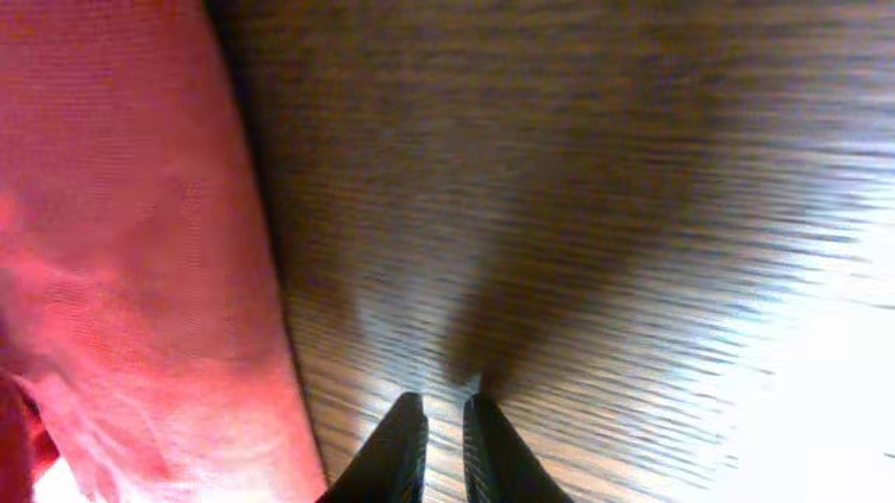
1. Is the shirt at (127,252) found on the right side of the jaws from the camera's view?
No
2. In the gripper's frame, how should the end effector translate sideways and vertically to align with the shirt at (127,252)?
Left by 6.4 cm, up by 3.2 cm
